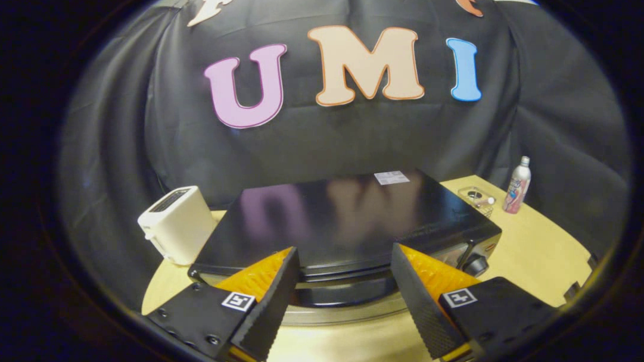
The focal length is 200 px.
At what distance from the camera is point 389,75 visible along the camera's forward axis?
1.590ft

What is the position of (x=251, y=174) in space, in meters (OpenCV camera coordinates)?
(-0.240, -0.023, 0.633)

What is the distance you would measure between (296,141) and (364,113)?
9.06 inches

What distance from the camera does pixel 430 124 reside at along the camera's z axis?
0.565 meters

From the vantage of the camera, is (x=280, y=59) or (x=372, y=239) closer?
(x=372, y=239)

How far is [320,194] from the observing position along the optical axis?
26.8 cm

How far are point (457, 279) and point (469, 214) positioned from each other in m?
0.132

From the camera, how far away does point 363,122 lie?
563 mm

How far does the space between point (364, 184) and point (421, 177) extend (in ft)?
0.302

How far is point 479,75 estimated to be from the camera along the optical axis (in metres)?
0.459

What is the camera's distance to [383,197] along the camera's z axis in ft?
0.772

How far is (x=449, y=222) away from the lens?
0.166 m

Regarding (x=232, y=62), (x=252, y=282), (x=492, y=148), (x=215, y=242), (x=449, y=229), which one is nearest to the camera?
(x=252, y=282)

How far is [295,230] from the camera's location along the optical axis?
7.73 inches

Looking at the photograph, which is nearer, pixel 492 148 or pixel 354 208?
pixel 354 208

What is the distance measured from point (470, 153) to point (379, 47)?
581mm

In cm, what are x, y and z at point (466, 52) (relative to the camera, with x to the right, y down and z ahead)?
(52.2, -57.2, 41.4)

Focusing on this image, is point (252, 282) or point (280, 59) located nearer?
point (252, 282)

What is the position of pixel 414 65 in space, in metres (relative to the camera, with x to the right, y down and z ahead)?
(0.279, -0.429, 0.465)

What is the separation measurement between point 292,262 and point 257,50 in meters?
0.642

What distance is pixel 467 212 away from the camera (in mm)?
173

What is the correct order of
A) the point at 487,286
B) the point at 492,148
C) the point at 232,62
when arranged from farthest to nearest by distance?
the point at 492,148 > the point at 232,62 > the point at 487,286

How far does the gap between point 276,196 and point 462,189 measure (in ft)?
1.973
